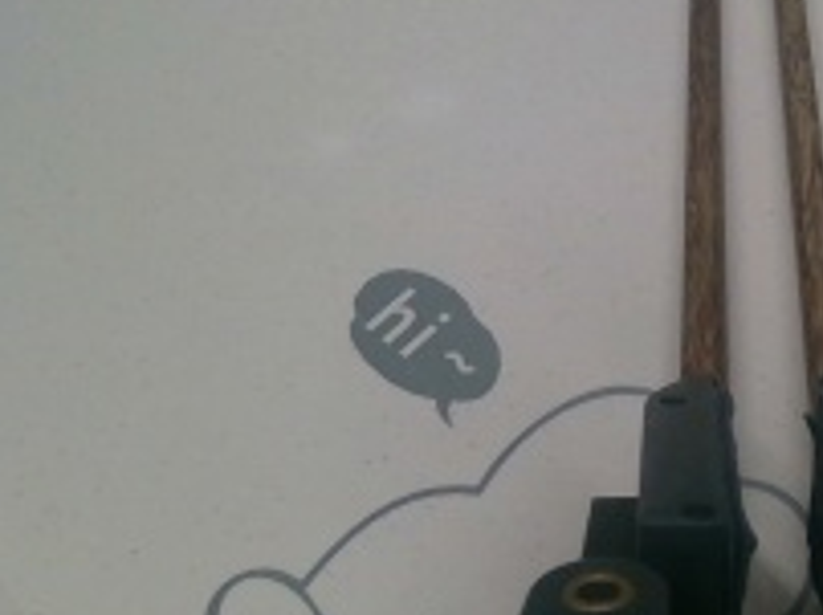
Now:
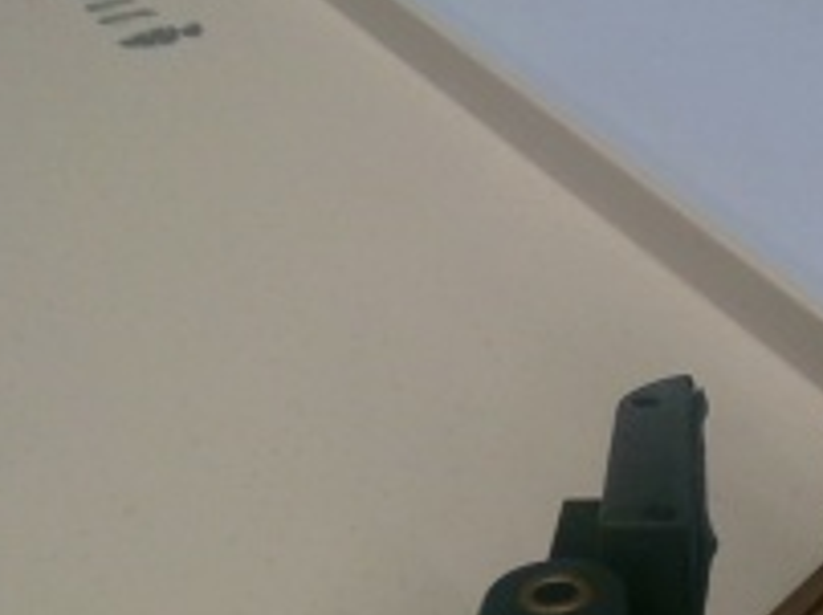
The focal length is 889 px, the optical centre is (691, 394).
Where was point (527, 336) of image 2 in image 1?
out of view
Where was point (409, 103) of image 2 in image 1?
out of view
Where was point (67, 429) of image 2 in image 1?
[577, 49]
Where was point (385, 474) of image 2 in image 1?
out of view
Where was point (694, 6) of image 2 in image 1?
out of view
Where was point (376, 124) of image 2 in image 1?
out of view
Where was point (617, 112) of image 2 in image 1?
out of view
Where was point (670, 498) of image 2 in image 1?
on the gripper
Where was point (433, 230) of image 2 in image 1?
out of view
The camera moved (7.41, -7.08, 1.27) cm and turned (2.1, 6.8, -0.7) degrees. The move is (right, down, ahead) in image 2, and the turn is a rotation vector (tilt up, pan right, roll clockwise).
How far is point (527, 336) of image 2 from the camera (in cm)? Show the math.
In image 1: out of view, so can't triangulate
Depth by eye: about 18.2 cm
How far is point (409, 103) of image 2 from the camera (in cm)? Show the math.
In image 1: out of view, so can't triangulate
Depth by eye: about 22.0 cm
